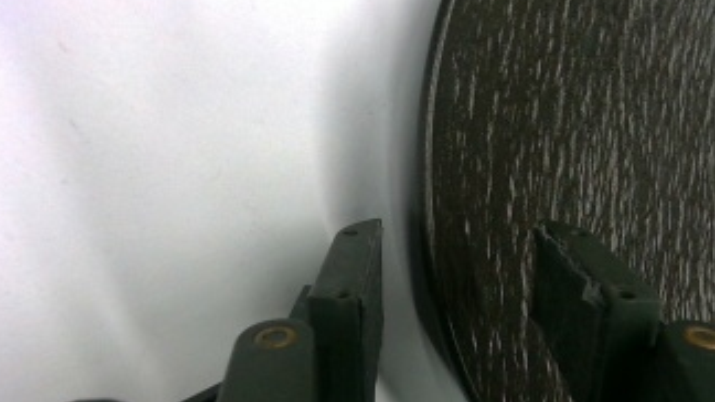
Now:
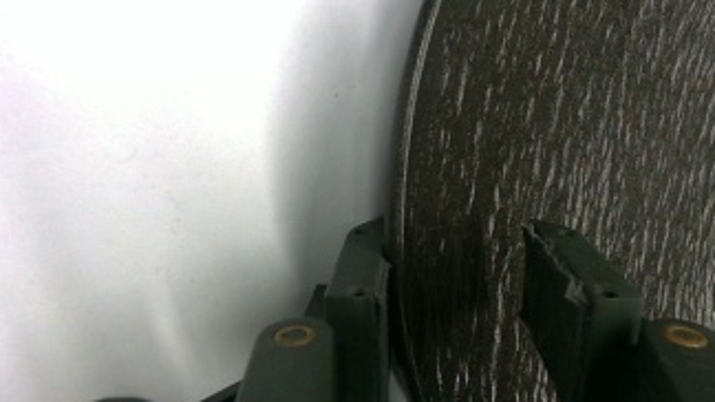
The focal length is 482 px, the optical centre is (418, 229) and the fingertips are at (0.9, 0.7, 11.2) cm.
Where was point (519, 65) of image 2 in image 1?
[521, 72]
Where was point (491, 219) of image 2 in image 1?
[508, 206]
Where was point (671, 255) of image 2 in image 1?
[689, 234]
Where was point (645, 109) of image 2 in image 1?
[645, 100]
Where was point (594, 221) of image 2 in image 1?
[607, 205]
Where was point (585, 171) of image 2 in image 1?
[593, 160]
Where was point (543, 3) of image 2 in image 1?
[537, 17]
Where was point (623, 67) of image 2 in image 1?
[619, 64]
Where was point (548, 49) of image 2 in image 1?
[546, 56]
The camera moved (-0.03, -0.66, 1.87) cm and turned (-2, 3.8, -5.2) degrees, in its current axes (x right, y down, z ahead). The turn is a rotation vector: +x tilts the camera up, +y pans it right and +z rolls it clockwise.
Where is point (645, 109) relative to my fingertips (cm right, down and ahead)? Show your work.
Same point in image 1: (645, 100)
Lens distortion: small
Without the rotation = (645, 100) rotated by (2, -3.8, 5.2) degrees = (620, 105)
Parallax in x = 620 - 645 = -25 px
Pixels from centre = 620 - 418 = 202 px
Depth = (focal length * move right - pixels from centre * move ahead) / parallax = (482 * (-0.03) - 202 * 1.87) / (-25) = (-14.46 - 377.74) / (-25) = -392.2 / (-25) = 15.7 cm
Right of the camera = (x - centre x) * depth / focal length = (645 - 418) * 15.7 / 482 = 7.4 cm
Down from the camera = (y - centre y) * depth / focal length = (109 - 229) * 15.7 / 482 = -3.9 cm
Offset = (right, down, depth) - fingertips = (7.4, -3.9, 15.7) - (0.9, 0.7, 11.2) = (6.5, -4.6, 4.5) cm
Between the fingers? no
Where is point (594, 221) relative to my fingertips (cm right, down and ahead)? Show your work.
Same point in image 1: (607, 205)
Lens distortion: small
Without the rotation = (607, 205) rotated by (2, -3.8, 5.2) degrees = (573, 204)
Parallax in x = 573 - 594 = -21 px
Pixels from centre = 573 - 418 = 155 px
Depth = (focal length * move right - pixels from centre * move ahead) / parallax = (482 * (-0.03) - 155 * 1.87) / (-21) = (-14.46 - 289.85) / (-21) = -304.31 / (-21) = 14.5 cm
Right of the camera = (x - centre x) * depth / focal length = (594 - 418) * 14.5 / 482 = 5.3 cm
Down from the camera = (y - centre y) * depth / focal length = (221 - 229) * 14.5 / 482 = -0.2 cm
Offset = (right, down, depth) - fingertips = (5.3, -0.2, 14.5) - (0.9, 0.7, 11.2) = (4.4, -0.9, 3.3) cm
Between the fingers? no
